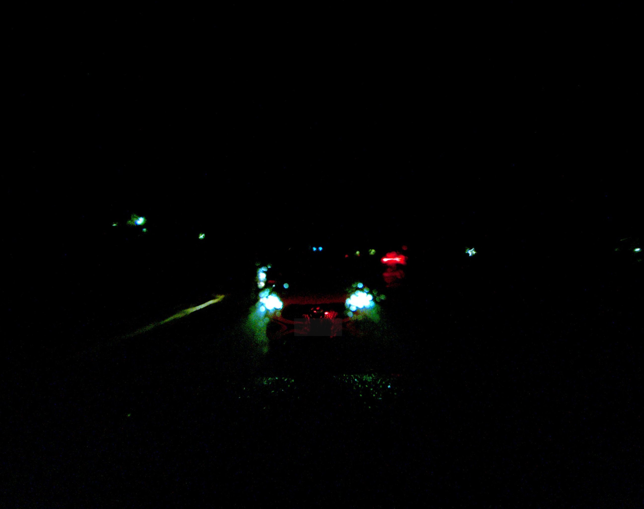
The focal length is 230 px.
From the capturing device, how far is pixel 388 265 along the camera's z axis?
1930cm

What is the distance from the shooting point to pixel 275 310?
135 inches

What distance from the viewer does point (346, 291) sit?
3899 millimetres

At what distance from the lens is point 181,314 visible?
641 cm

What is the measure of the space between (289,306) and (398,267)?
1697 cm

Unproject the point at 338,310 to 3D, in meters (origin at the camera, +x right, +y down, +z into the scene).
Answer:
(0.23, 0.78, 3.32)

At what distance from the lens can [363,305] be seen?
3.64m

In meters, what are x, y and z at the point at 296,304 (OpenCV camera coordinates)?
(-0.41, 0.73, 3.47)

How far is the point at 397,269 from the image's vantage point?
22093 mm

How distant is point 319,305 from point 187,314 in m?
5.04

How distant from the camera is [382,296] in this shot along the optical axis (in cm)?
872

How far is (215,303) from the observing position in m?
8.11

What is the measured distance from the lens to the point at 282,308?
3.43 meters

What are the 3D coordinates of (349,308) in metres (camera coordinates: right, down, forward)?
(0.38, 0.76, 3.32)
